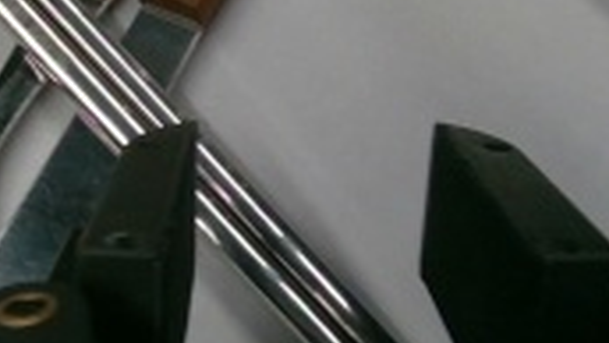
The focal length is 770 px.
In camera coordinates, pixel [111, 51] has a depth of 13.6 cm.
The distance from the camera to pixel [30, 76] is 13.9 cm.
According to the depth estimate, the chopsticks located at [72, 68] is 13.5 cm from the camera.
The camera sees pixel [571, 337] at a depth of 7.1 cm.
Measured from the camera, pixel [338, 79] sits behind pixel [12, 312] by 7.8 cm.
